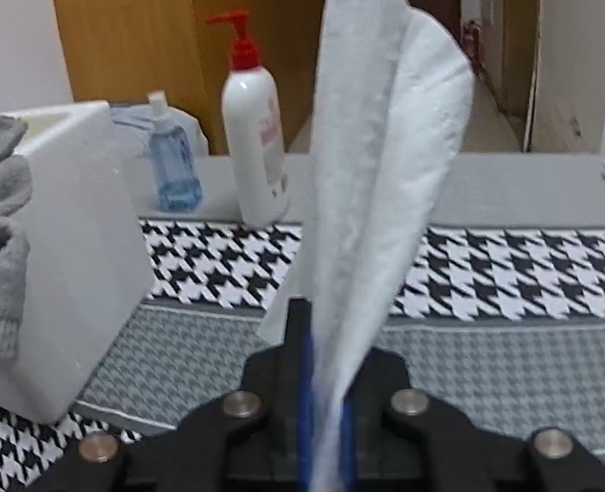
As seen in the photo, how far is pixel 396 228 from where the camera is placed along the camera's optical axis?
8.3cm

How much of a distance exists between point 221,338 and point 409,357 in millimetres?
133

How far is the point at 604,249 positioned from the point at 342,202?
1.214 feet

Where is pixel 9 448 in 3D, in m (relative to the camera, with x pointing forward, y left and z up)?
(0.248, 0.197, -0.143)

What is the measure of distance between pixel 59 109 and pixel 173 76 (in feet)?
4.151

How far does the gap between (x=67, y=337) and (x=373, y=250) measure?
0.265 m

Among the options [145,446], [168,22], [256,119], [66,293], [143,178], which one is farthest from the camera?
[168,22]

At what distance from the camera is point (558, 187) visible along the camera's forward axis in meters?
0.446

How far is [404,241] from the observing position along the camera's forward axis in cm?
8.3

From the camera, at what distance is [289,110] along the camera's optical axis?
2465 millimetres

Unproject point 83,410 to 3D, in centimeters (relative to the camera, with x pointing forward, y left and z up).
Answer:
(27.9, 14.8, -11.5)

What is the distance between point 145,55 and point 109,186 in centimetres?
133.2

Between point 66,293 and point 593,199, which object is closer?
point 66,293

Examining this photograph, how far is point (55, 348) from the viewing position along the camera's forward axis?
0.868 feet

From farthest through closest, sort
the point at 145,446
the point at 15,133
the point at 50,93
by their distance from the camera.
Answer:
the point at 50,93, the point at 15,133, the point at 145,446

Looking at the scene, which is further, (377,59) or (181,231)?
(181,231)

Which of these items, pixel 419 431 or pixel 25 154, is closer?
pixel 419 431

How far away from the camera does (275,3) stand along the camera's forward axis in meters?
2.080

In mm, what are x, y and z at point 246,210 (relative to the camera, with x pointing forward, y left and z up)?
(436, 52, 33)

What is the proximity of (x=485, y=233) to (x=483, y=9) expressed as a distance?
3.357m

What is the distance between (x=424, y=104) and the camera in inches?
3.18

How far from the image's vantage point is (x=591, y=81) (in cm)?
117.8

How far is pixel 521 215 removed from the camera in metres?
0.413
